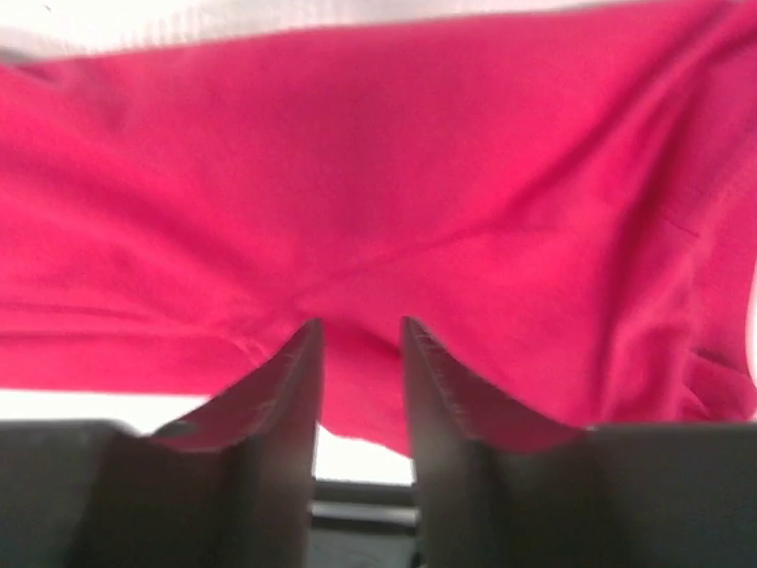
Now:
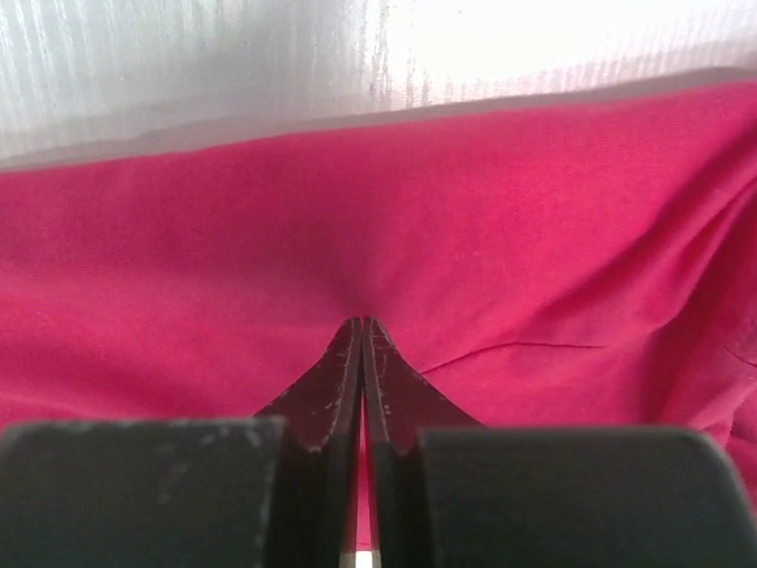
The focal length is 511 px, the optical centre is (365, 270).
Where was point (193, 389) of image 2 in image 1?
[218, 253]
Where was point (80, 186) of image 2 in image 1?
[145, 59]
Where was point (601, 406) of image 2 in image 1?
[571, 300]
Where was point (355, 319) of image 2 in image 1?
moved
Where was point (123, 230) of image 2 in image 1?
[172, 94]
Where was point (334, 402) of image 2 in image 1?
on the gripper
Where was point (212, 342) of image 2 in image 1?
[233, 206]
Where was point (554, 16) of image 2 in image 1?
out of view
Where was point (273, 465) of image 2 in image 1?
on the gripper
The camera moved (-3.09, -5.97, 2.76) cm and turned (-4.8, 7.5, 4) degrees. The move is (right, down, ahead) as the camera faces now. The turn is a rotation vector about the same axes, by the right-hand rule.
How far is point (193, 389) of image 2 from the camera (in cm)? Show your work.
In image 1: (218, 253)
Lens distortion: small
With the camera's turn undone = (218, 253) rotated by (4.8, -7.5, -4) degrees = (139, 221)
Parallax in y = 221 − 389 = -168 px
Pixels from centre = 221 − 270 = -49 px
Depth = (focal length × move down − pixels from centre × move ahead) / parallax = (511 × (-5.97) − (-49) × 2.76) / (-168) = (-3050.67 − (-135.24)) / (-168) = -2915.43 / (-168) = 17.4 cm
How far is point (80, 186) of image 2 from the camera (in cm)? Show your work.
In image 1: (145, 59)
Lens distortion: small
With the camera's turn undone = (145, 59) rotated by (4.8, -7.5, -4) degrees = (31, 10)
Parallax in y = 10 − 186 = -176 px
Pixels from centre = 10 − 270 = -260 px
Depth = (focal length × move down − pixels from centre × move ahead) / parallax = (511 × (-5.97) − (-260) × 2.76) / (-176) = (-3050.67 − (-717.6)) / (-176) = -2333.07 / (-176) = 13.3 cm
